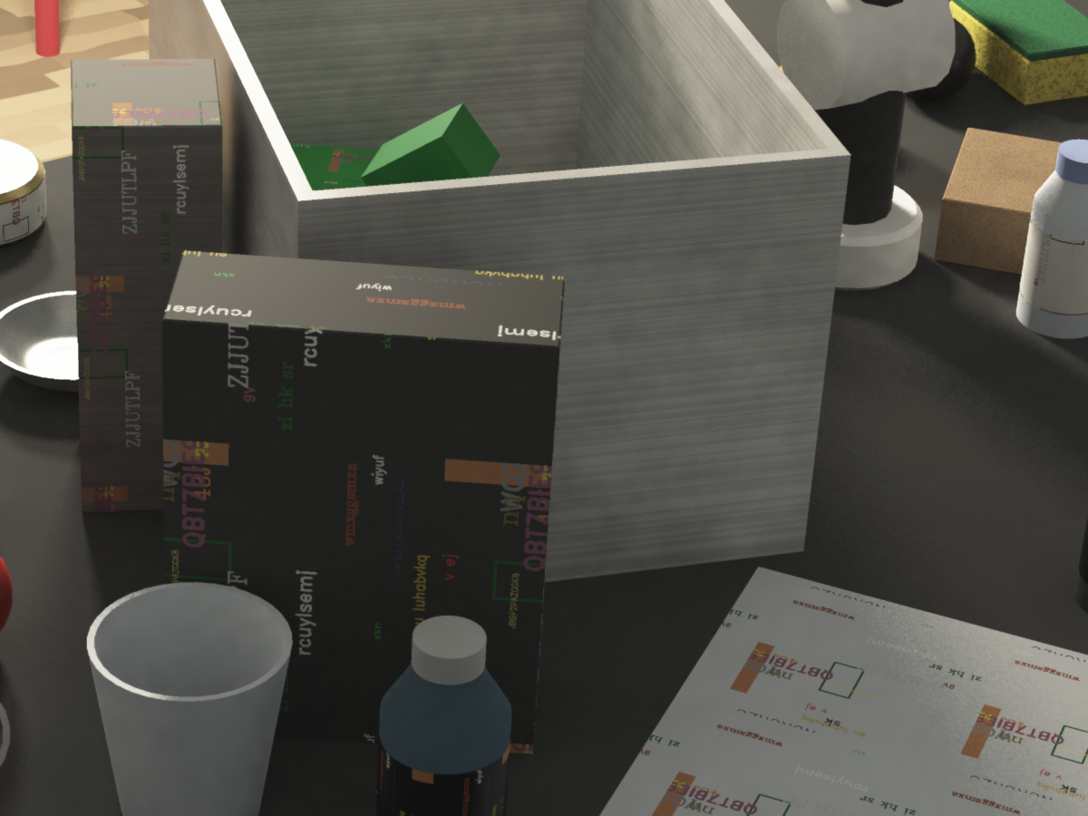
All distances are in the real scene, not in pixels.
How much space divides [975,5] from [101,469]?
0.78 m

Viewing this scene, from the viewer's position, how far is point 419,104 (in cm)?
175.8

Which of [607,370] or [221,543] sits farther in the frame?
[607,370]

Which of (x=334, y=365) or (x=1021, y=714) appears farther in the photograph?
(x=1021, y=714)

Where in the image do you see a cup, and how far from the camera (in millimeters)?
[194,733], 1257 millimeters

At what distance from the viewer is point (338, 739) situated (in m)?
1.37

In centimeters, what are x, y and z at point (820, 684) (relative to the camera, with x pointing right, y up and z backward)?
(12.9, -12.9, -142.7)

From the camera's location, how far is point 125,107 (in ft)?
4.68

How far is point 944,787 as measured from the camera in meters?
1.37

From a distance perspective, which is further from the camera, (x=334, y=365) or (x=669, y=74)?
(x=669, y=74)

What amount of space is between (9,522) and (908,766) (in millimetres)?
458

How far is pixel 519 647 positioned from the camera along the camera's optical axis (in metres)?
1.34

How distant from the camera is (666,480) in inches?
58.14

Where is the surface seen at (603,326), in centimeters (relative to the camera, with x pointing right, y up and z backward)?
(2.8, 3.8, -142.0)

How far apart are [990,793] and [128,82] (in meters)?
0.52

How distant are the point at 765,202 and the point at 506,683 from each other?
0.25 meters

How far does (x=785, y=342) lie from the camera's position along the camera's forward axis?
1455 millimetres

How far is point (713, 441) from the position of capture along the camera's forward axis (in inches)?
57.97
